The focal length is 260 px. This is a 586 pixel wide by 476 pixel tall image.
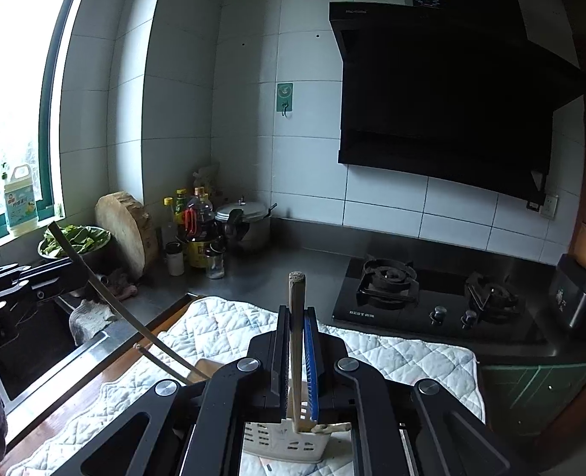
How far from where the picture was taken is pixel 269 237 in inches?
42.72

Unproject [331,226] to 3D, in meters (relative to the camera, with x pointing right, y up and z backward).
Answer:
(0.159, 0.048, -1.073)

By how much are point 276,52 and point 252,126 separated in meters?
0.361

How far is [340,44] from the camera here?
0.672 metres

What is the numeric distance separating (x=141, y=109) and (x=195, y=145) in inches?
13.46

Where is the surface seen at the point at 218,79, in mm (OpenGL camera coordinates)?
(-347, 751, -1041)

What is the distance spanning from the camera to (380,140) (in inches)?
33.89

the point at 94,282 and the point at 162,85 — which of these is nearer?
the point at 94,282

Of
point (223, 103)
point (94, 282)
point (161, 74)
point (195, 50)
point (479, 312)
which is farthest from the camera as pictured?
point (223, 103)

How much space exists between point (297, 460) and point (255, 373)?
1.154 ft

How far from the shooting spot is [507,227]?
83.1cm

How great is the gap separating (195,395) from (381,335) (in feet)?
2.077

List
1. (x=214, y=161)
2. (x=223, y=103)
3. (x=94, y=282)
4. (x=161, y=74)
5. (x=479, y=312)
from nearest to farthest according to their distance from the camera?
(x=94, y=282) < (x=479, y=312) < (x=161, y=74) < (x=223, y=103) < (x=214, y=161)

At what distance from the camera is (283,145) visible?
3.463ft

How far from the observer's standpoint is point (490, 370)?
1.627 ft

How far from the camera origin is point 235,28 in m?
0.931

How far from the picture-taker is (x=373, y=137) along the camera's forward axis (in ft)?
2.840

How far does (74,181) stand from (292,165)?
90.3 cm

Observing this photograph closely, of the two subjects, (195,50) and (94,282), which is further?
(195,50)

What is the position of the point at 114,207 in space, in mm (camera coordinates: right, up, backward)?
(-570, 103, -696)

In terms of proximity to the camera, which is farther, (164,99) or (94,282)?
(164,99)

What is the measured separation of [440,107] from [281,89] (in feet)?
2.073

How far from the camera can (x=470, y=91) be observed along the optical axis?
0.662 meters
